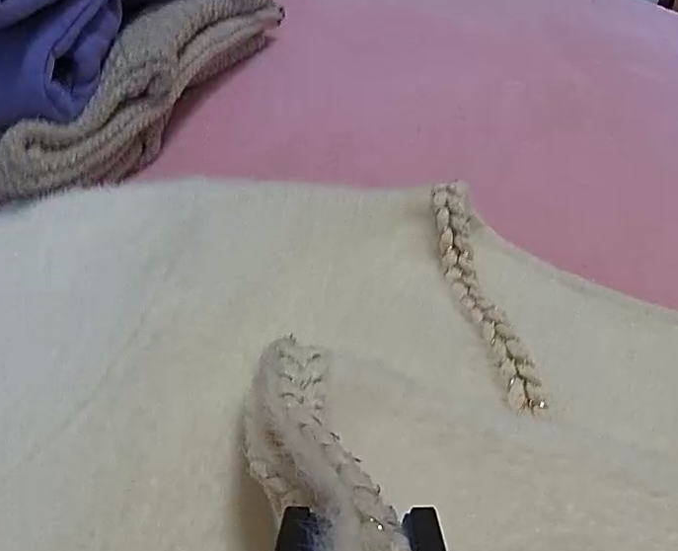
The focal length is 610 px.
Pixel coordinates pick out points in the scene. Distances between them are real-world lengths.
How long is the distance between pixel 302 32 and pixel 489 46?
18.1cm

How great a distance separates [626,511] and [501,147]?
258mm

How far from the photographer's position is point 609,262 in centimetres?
30.6

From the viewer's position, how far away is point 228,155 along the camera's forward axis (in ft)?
1.082

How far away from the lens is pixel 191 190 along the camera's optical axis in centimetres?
25.8

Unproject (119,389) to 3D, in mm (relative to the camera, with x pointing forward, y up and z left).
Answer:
(183, -35, 70)

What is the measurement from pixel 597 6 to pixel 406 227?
33.29 inches

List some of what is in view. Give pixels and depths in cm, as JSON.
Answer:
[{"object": "cream sweater", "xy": [6, 416], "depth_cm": 16.7}]

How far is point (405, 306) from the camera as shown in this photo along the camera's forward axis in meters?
0.237

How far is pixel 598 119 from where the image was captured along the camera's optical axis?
46.1 cm

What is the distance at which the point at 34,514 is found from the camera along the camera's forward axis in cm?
14.6

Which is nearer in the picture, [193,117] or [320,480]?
[320,480]

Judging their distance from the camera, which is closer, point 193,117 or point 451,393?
point 451,393

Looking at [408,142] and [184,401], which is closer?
[184,401]

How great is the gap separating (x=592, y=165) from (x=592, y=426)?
237mm

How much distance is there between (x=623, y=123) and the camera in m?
0.470

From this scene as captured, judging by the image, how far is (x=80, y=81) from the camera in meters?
0.266

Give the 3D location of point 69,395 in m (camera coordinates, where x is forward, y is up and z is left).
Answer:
(0.177, -0.036, 0.086)
